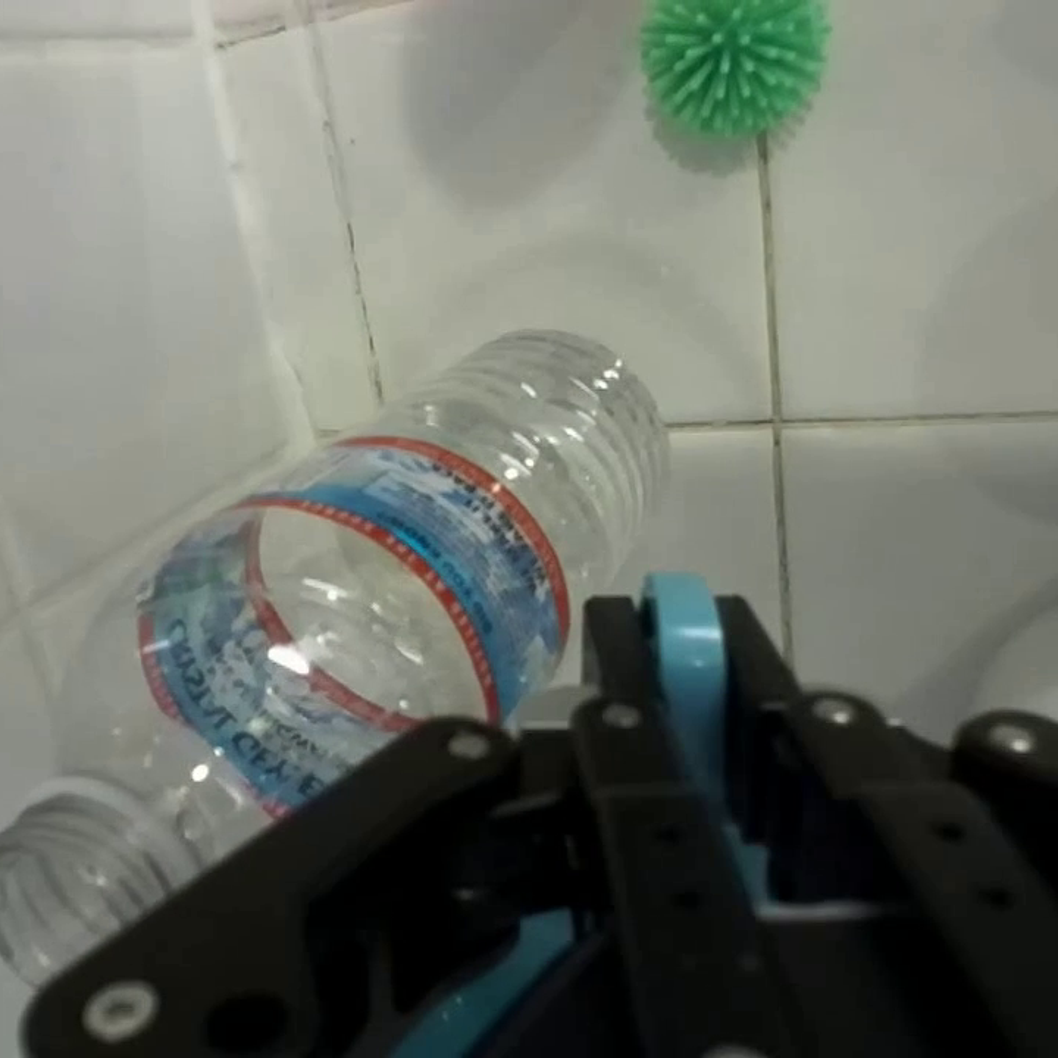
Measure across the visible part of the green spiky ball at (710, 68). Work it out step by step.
Physical size ≈ 3.6 cm
Edge pixels: (644, 68), (822, 68)
Size in the image = 822 − 644 = 178 px
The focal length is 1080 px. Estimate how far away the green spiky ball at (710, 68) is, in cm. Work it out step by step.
Distance = focal length × physical size ÷ size in the image = 1080 × 3.6 ÷ 178 = 21.8 cm
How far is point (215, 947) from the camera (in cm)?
9.0
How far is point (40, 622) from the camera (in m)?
0.242
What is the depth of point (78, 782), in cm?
14.2
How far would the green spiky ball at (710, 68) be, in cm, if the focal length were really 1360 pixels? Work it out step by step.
Distance = focal length × physical size ÷ size in the image = 1360 × 3.6 ÷ 178 = 27.5 cm
